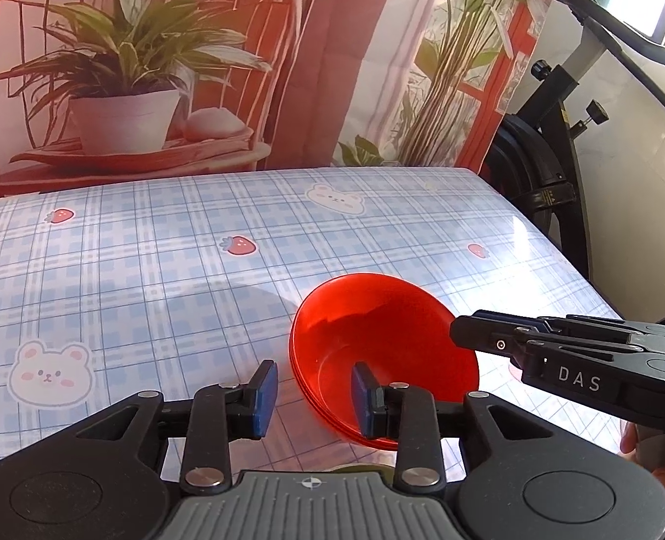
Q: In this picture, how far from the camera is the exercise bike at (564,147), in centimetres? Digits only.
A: 69.2
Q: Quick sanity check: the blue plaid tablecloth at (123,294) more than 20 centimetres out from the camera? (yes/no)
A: Yes
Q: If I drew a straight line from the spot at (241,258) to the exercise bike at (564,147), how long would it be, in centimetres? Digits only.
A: 77.9
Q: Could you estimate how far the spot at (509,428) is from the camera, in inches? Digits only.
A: 3.1
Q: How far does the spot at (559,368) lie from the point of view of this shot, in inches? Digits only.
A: 5.3
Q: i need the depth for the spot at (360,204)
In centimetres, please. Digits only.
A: 42.0
